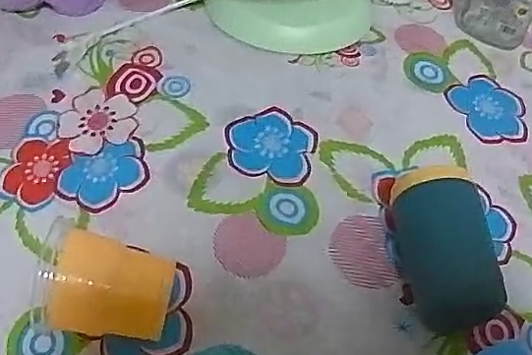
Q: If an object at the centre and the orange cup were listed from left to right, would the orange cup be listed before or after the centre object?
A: before
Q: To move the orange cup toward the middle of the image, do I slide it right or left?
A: right
